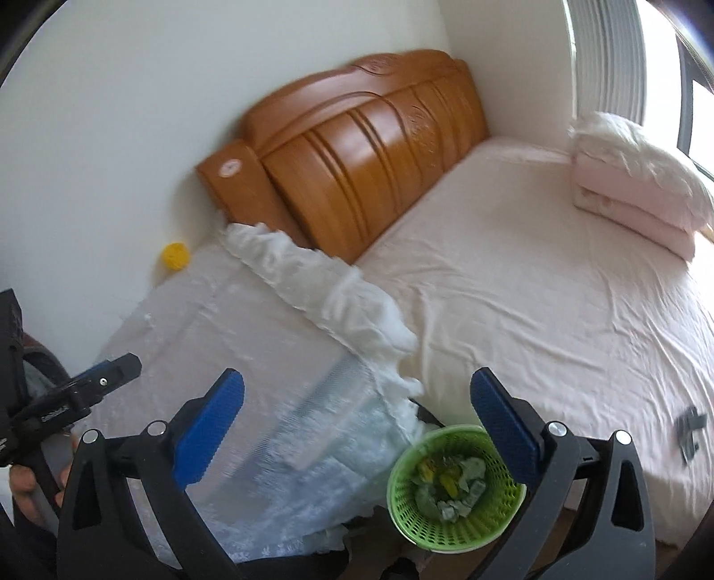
<question>Am I right that the yellow packet located at 446,484 is closer to the camera than the spot at 371,263, or not?
1: Yes 2: No</question>
<answer>1</answer>
<question>Am I right that the spot at 328,445 is closer to the camera than the wooden headboard located at 357,147, or not?
1: Yes 2: No</question>
<answer>1</answer>
<question>Am I right that the pink bed located at 536,290 is closer to the camera than the spot at 451,174, or not?
1: No 2: Yes</question>
<answer>2</answer>
